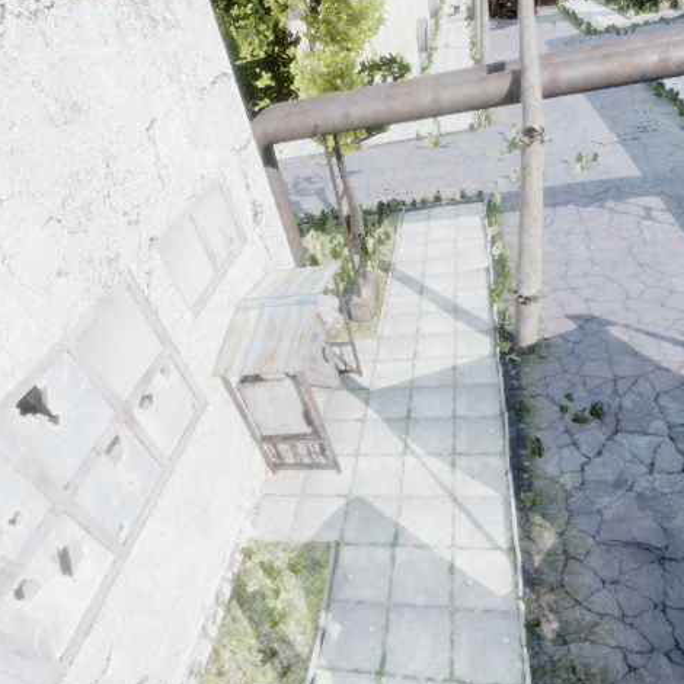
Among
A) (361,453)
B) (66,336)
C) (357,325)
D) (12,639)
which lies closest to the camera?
(12,639)

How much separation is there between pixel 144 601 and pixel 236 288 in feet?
17.6

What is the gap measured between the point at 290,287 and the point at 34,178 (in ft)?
15.2

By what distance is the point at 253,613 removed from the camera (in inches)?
293

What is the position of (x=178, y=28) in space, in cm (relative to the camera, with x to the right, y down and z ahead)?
(-250, -480, 795)

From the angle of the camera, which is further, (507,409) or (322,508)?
(507,409)

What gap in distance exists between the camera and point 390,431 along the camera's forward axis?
9.92 m

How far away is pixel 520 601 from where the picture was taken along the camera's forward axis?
6.48 meters

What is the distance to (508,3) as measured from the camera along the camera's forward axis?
52082 millimetres

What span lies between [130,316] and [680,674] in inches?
564

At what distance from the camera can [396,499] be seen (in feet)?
28.0

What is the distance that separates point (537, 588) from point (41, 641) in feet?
27.5

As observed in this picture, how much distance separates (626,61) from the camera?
28.8 ft

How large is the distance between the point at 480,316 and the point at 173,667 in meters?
10.1

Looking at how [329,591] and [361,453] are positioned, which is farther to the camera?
[361,453]

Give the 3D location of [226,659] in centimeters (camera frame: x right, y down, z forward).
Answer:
(-181, 501, 696)

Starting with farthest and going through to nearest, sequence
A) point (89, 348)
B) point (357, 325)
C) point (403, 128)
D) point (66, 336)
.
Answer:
point (403, 128), point (89, 348), point (357, 325), point (66, 336)

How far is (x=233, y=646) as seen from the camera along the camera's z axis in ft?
23.0

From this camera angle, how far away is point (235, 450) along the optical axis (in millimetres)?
8410

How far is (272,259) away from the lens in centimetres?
1070

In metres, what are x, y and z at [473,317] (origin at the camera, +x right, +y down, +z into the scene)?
(3.56, -0.59, 12.41)

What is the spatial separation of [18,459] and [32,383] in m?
0.76

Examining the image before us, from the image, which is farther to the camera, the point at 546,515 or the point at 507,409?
the point at 507,409
